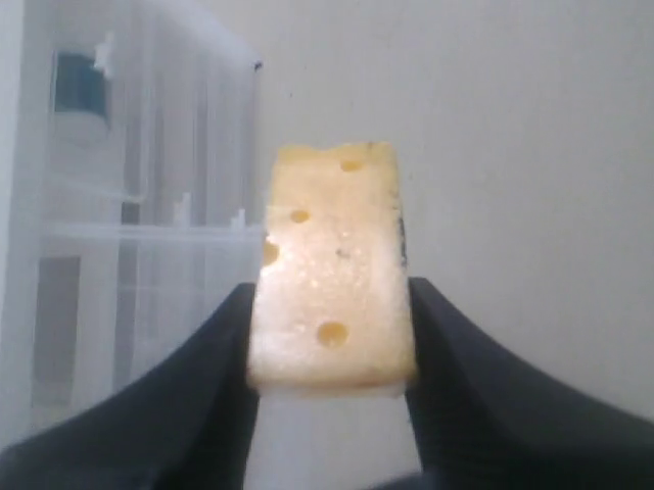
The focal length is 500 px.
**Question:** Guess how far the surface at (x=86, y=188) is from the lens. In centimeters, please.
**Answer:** Its depth is about 30.6 cm.

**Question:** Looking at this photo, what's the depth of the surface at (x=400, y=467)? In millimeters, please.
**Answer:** Approximately 380 mm.

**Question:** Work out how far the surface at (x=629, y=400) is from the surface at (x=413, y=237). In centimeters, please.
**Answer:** roughly 18.0 cm

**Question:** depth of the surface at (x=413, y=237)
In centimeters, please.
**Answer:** 40.4 cm.

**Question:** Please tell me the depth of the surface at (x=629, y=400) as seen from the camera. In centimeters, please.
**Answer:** 32.9 cm.

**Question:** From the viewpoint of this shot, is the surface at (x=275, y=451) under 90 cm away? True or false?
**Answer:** true

